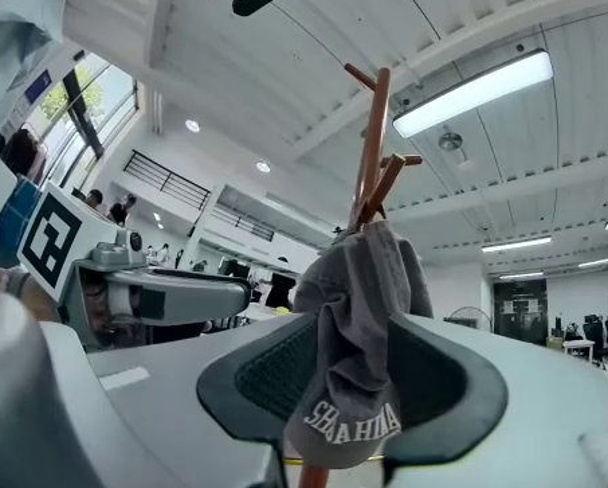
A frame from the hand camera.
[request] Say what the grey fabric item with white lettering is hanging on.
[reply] The grey fabric item is hanging on a brown wooden coat rack.
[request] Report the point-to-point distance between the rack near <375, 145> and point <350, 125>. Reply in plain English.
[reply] My estimate is 1.92 meters.
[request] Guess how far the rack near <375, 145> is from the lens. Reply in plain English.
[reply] It's 0.28 meters away.
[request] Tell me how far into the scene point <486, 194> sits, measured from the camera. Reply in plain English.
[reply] The depth is 1.91 meters.
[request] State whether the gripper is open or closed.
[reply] Open
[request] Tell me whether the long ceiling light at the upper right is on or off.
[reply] On
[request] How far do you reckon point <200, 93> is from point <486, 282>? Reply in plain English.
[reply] They're about 7.31 meters apart.
